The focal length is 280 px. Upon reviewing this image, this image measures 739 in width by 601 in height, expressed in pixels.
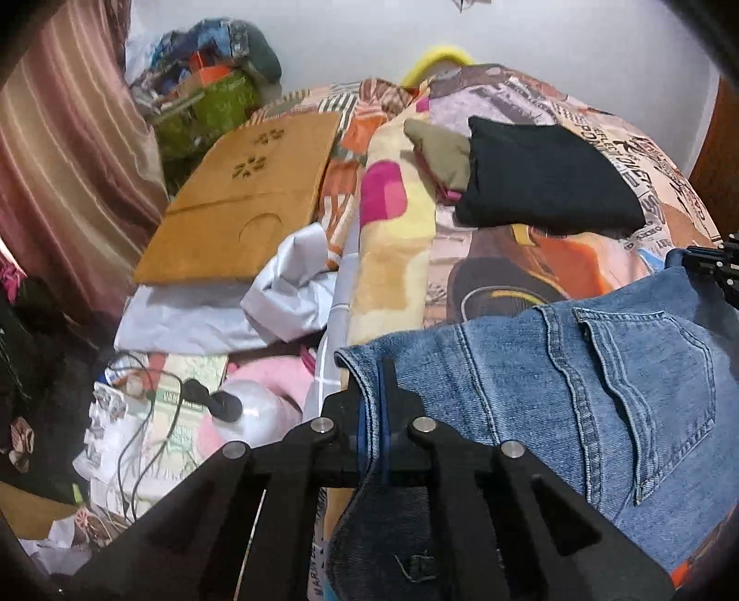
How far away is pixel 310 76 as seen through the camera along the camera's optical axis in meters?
1.134

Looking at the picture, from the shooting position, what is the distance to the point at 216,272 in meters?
0.343

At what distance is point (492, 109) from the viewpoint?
448 millimetres

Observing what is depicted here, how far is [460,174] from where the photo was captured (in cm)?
29.8

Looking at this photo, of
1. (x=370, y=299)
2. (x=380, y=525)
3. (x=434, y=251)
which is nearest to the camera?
(x=380, y=525)

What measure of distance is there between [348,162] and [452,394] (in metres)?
0.542

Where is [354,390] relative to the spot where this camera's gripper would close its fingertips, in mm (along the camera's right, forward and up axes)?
(-6, -31, 1)

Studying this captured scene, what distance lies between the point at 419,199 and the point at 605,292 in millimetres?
231

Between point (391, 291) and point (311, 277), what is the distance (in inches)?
6.94

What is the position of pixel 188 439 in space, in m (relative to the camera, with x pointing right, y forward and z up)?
(-0.255, 0.301, -0.198)

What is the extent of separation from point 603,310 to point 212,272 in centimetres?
42.3

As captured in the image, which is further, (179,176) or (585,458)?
(179,176)

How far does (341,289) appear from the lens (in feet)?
1.023

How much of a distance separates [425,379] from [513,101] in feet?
2.147

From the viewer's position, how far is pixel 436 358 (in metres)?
0.116

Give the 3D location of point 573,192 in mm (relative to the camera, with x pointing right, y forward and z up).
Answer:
(233, 246, 121)

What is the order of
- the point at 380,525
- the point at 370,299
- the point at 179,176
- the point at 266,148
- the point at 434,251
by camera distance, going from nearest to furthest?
1. the point at 380,525
2. the point at 370,299
3. the point at 434,251
4. the point at 266,148
5. the point at 179,176

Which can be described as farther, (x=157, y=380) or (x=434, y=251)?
(x=157, y=380)

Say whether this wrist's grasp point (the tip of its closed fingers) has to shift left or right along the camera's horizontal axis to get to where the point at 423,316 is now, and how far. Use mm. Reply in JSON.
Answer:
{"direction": "right", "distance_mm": 34}

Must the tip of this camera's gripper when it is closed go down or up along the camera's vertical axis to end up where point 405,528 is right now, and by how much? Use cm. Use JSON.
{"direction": "down", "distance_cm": 4.5}

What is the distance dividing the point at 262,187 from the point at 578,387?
0.490 metres

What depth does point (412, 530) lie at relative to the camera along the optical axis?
2.91 inches

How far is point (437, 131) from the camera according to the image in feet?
1.115

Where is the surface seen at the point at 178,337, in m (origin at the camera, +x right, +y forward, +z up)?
(-0.317, 0.387, -0.064)

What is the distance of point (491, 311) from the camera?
0.586 ft

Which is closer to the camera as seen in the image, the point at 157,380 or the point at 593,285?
the point at 593,285

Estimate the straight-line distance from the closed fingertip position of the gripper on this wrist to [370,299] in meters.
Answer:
0.071
